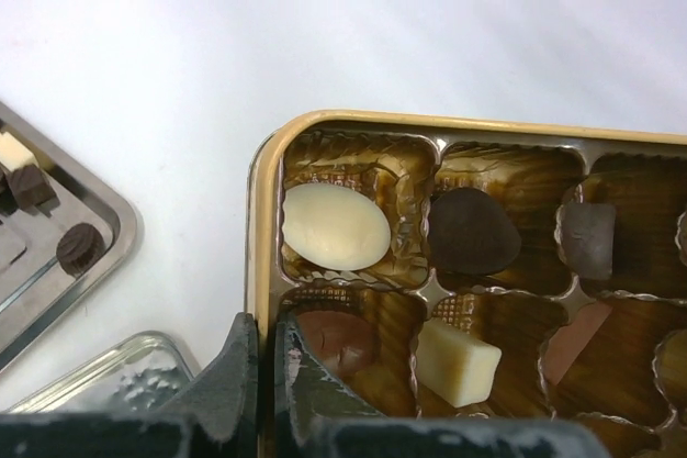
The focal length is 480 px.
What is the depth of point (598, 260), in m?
0.17
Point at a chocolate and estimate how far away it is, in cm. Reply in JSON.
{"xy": [473, 238], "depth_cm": 16.6}
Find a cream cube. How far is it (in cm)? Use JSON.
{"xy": [458, 361], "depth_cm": 16.1}
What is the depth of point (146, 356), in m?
0.29
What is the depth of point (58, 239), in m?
0.34
